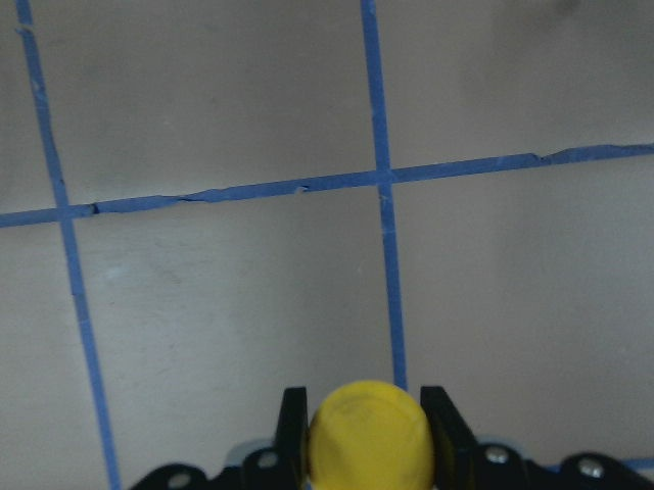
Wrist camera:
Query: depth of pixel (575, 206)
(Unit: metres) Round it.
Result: The camera is 0.33 m from pixel (575, 206).
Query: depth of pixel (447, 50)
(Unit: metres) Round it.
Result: The camera is 0.32 m from pixel (447, 50).
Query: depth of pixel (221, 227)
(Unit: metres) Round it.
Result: The camera is 0.35 m from pixel (221, 227).
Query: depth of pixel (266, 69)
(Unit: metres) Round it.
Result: The camera is 0.33 m from pixel (266, 69).
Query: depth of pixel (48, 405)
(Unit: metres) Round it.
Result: The camera is 0.38 m from pixel (48, 405).
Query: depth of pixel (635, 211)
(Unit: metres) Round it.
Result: The camera is 0.33 m from pixel (635, 211).
